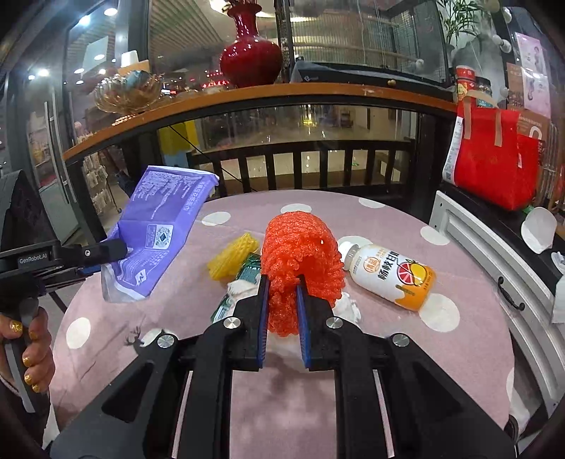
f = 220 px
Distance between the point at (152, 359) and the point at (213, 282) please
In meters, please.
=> approximately 0.285 m
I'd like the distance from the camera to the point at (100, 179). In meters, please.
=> approximately 2.183 m
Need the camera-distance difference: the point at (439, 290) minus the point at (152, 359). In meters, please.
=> approximately 0.209 m
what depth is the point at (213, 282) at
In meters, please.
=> approximately 0.324 m
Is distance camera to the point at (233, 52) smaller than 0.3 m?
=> no
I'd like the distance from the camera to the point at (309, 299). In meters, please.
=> approximately 0.095 m
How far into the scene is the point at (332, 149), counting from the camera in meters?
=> approximately 1.080 m
